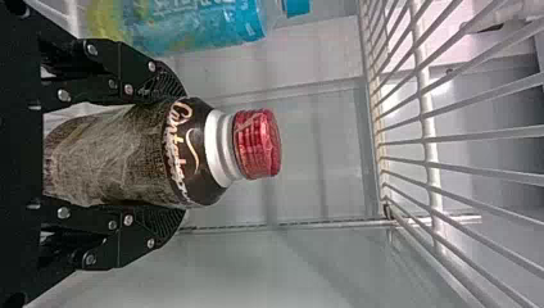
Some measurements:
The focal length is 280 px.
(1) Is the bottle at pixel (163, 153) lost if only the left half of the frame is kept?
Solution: no
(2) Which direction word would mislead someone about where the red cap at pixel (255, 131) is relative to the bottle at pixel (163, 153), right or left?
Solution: left
